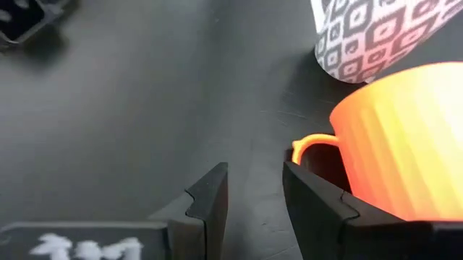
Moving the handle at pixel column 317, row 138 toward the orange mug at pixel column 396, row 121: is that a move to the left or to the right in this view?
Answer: right
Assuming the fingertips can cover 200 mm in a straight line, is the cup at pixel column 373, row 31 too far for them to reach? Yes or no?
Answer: no
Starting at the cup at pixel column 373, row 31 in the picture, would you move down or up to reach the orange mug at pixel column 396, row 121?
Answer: down
